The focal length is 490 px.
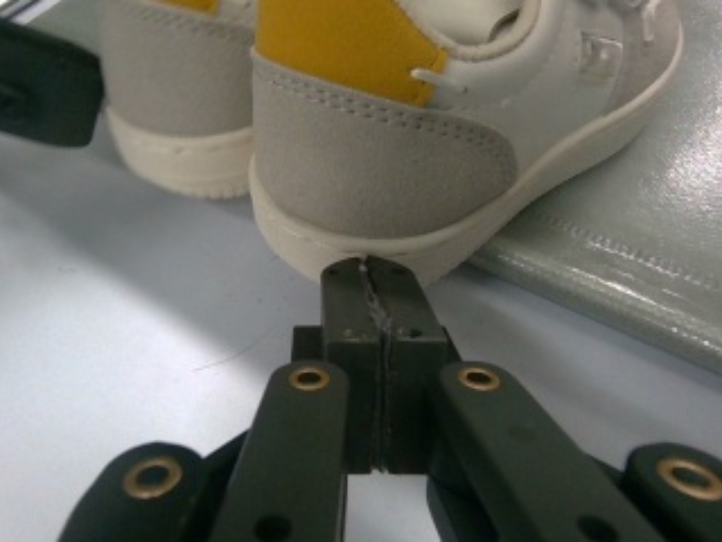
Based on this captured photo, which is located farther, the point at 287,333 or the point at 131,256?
the point at 131,256

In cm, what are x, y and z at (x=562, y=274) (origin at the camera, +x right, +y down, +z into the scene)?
(5.4, 0.1, 13.6)

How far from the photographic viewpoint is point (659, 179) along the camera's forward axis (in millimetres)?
156

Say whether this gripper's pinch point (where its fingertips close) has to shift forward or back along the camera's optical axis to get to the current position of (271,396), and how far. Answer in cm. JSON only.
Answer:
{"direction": "back", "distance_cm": 4.7}

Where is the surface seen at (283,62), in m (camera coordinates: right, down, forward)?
(-0.016, -0.041, 0.096)

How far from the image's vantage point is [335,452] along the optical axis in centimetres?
5.6

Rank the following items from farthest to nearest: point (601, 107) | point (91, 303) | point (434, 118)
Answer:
1. point (91, 303)
2. point (601, 107)
3. point (434, 118)

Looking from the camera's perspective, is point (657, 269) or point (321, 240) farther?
point (657, 269)

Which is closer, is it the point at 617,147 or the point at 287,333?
the point at 287,333

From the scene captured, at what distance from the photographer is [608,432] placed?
11.7 centimetres

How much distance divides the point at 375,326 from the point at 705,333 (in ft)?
0.300

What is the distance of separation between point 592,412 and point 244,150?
111mm

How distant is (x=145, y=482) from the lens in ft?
0.178

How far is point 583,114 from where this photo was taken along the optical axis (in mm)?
127

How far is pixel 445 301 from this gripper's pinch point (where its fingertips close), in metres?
0.035

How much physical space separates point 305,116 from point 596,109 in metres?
0.075

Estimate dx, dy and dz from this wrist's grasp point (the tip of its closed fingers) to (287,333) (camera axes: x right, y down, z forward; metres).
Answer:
(-0.020, 0.011, 0.024)

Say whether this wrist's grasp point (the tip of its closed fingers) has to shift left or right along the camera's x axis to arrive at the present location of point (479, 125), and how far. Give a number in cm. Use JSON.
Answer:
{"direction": "right", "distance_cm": 2.4}

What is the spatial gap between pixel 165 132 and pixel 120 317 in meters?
0.058

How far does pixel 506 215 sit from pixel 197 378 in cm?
9.4

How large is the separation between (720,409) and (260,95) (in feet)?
0.413

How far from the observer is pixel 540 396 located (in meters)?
0.123

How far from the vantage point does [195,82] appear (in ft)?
0.397

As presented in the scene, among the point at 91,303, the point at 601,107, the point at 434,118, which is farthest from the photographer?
the point at 91,303

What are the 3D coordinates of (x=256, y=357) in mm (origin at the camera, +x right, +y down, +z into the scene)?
(-29, 24, 134)

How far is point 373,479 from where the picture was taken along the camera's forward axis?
11.4 centimetres

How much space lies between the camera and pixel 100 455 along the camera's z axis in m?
0.122
